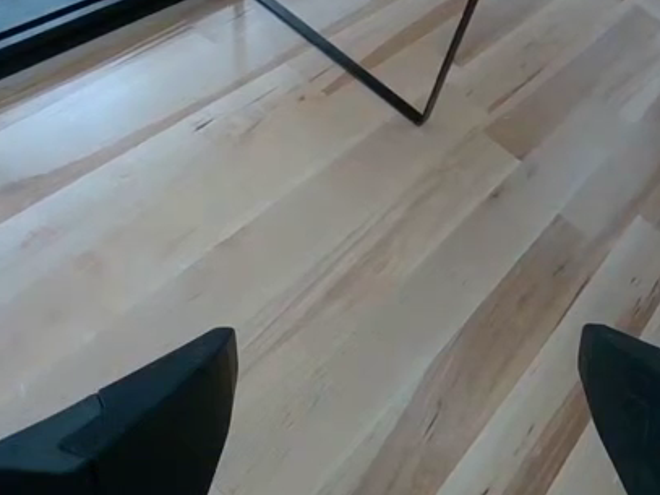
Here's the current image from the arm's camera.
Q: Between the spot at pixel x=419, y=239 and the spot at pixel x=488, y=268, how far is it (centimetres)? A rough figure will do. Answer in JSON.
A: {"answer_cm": 5}
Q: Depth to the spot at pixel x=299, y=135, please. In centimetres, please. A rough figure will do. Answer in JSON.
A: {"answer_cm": 36}
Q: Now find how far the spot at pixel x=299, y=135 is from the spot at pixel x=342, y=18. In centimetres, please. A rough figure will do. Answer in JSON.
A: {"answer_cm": 14}
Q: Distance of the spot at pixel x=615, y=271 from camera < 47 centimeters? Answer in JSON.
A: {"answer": true}
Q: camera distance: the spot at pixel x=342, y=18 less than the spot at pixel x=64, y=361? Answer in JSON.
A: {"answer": false}
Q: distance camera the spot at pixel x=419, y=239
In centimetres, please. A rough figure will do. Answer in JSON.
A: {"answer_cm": 33}
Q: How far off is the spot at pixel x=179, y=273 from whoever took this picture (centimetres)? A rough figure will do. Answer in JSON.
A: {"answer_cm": 30}
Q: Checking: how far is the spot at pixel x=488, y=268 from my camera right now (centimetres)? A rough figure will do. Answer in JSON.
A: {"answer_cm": 33}
